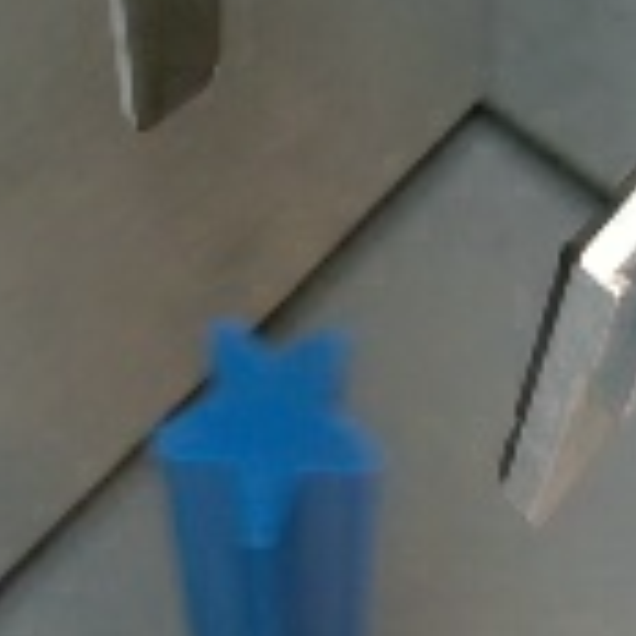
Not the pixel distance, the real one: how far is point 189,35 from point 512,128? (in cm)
25.8 cm
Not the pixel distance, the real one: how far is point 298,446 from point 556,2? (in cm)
24.2 cm
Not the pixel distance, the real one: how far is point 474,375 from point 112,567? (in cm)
13.4 cm
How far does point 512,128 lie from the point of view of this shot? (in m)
0.371 m
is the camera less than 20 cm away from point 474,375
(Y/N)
N
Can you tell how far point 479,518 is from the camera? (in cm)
27.6 cm
